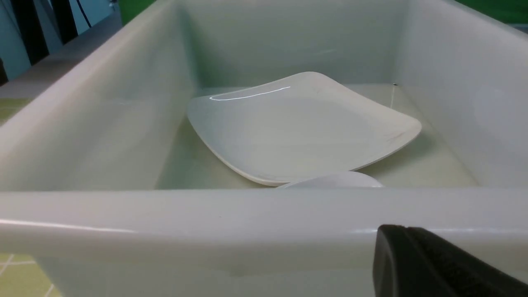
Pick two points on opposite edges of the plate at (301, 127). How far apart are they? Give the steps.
Actual size ≈ 24.0 cm
Opposite edges: (207, 146), (389, 108)
Size in the image = √((389 − 207)² + (146 − 108)²) = 186 px
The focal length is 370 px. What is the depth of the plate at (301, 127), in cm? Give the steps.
Depth = focal length × actual size ÷ size in the image = 370 × 24.0 ÷ 186 = 47.7 cm
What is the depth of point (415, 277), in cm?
8.4
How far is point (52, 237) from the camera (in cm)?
14.7
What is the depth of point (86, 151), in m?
0.272
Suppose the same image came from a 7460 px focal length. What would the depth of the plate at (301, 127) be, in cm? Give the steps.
Depth = focal length × actual size ÷ size in the image = 7460 × 24.0 ÷ 186 = 962.6 cm
